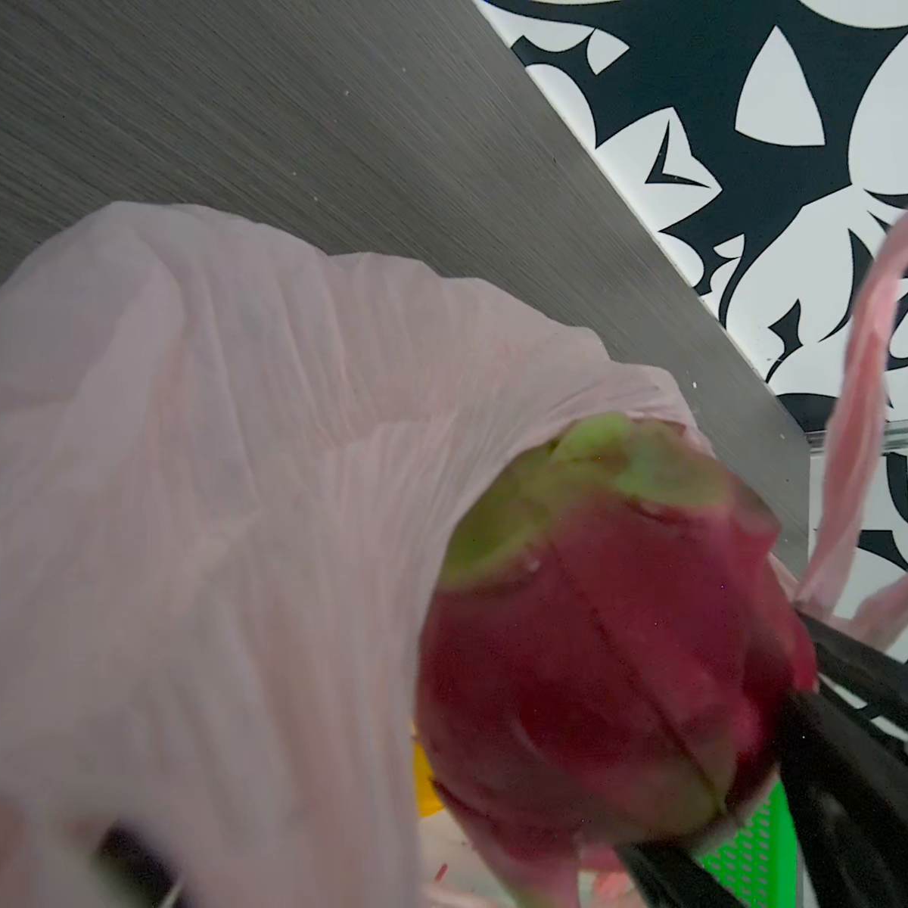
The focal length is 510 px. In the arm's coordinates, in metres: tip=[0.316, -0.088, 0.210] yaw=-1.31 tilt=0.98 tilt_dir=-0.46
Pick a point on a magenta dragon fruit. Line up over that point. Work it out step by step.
Magenta dragon fruit: at (601, 668)
Spot straight below the gripper: (523, 727)
Offset right in the picture ~ -0.004 m
Offset up in the picture ~ 0.012 m
Picture right, in the arm's axes = (cos(yaw), sin(yaw)) = (cos(-1.31), sin(-1.31)) = (0.258, -0.966)
Picture up, in the arm's axes = (-sin(yaw), cos(yaw)) = (0.966, 0.258)
Move = offset right * picture right + offset up * picture up = -0.004 * (0.258, -0.966) + 0.012 * (0.966, 0.258) = (0.011, 0.007) m
Goal = tip + move = (0.316, -0.088) + (0.011, 0.007) = (0.327, -0.081) m
Distance to move = sqrt(0.011**2 + 0.007**2) = 0.013 m
Lined up before moving (within 0.02 m)? 0.013 < 0.02, so yes
